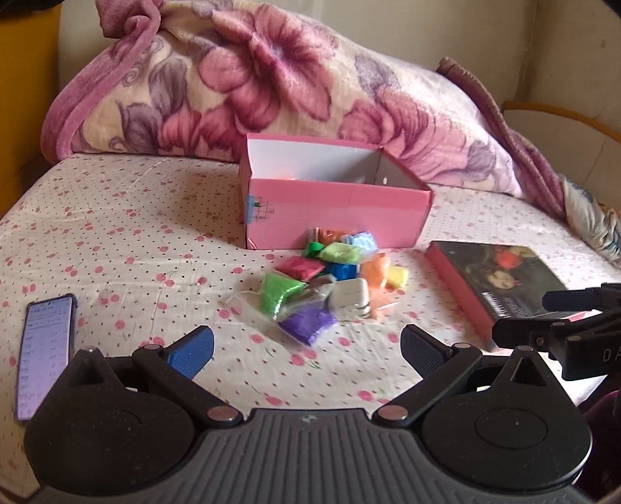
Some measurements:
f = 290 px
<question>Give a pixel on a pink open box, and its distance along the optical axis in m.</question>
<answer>(337, 211), 0.39 m</answer>
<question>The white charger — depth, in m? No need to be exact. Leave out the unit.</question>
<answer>0.32</answer>
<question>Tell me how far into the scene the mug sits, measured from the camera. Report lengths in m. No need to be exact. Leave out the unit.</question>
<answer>mug not visible</answer>
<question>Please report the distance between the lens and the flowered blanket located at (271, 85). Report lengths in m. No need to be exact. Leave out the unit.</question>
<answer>0.56</answer>
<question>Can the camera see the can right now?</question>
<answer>nope</answer>
